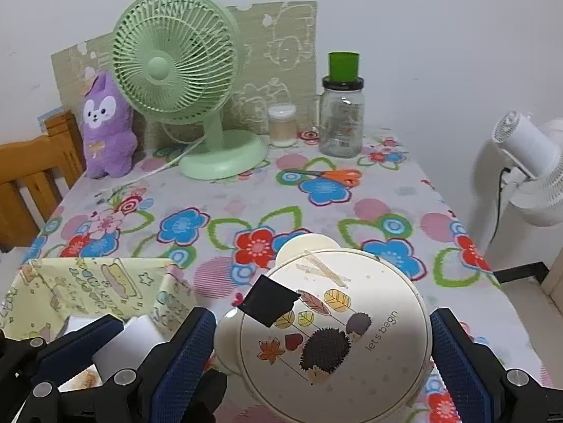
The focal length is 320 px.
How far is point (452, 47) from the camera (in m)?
0.578
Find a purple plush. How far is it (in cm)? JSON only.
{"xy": [107, 129], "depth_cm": 48.6}
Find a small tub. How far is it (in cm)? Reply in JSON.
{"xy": [282, 126], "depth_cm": 58.0}
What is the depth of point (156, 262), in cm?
23.5
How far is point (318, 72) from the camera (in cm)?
59.4
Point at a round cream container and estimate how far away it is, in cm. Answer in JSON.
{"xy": [330, 339], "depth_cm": 10.9}
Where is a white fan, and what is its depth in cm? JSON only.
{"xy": [550, 165], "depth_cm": 56.8}
